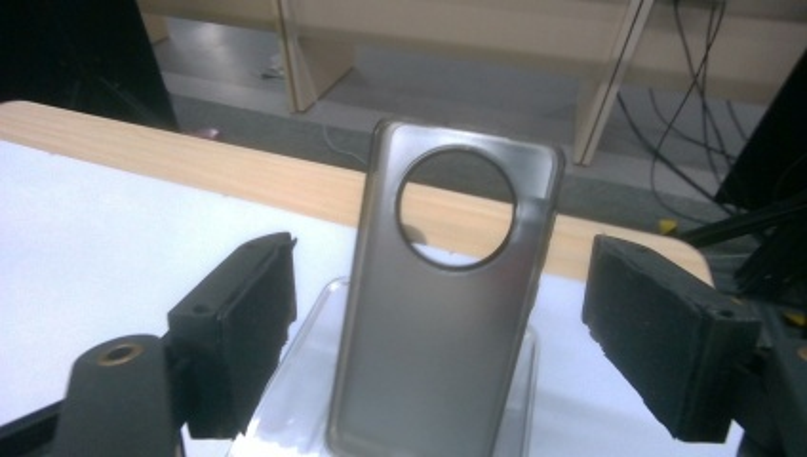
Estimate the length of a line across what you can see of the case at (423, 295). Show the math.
Real size ≈ 8.3 cm
Opposite edges: (348, 286), (531, 310)
Apparent size = √((531 - 348)² + (310 - 286)²) = 185 px
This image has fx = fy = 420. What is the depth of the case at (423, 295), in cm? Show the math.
Distance from the camera = focal length · real size / apparent size = 420 · 8.3 / 185 = 18.8 cm
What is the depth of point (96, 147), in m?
0.444
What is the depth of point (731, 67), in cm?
118.9
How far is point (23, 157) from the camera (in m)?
0.395
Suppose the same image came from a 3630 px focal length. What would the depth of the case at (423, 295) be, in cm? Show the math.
Distance from the camera = focal length · real size / apparent size = 3630 · 8.3 / 185 = 162.9 cm
